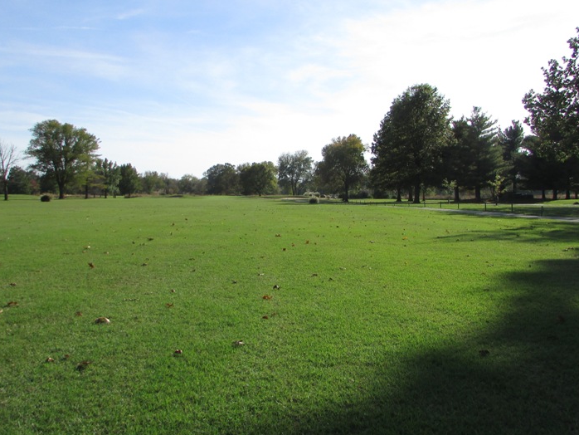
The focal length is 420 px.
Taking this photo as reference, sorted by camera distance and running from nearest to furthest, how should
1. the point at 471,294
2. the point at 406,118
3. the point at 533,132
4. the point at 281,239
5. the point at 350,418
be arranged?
1. the point at 350,418
2. the point at 471,294
3. the point at 281,239
4. the point at 533,132
5. the point at 406,118

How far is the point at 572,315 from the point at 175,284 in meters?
6.19

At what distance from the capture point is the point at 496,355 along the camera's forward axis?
4627 mm

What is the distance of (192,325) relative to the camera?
548 centimetres

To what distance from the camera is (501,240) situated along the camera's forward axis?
14.5 metres

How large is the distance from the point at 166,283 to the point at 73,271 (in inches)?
96.4

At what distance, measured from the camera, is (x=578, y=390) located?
12.7ft

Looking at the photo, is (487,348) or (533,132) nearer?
(487,348)

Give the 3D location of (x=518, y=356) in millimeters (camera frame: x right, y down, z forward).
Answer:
(2375, 1446, 4598)

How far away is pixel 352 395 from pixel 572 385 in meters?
1.98

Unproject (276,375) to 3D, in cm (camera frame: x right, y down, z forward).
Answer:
(-13, 150, 408)

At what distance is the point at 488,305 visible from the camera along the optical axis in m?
6.49

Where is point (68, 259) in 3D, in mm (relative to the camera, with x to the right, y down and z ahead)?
(-5420, 1025, 10079)

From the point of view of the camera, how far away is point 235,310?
240 inches

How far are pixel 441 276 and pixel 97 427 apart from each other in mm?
6902

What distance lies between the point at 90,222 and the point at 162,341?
1783cm

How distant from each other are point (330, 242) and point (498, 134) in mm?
66914

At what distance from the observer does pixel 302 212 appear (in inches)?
1266

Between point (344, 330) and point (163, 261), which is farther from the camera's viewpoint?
point (163, 261)

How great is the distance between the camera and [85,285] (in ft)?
24.5

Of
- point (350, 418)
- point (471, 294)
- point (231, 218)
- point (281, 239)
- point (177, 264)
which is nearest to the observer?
point (350, 418)

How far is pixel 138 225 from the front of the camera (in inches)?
763

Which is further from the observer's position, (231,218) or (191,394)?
(231,218)
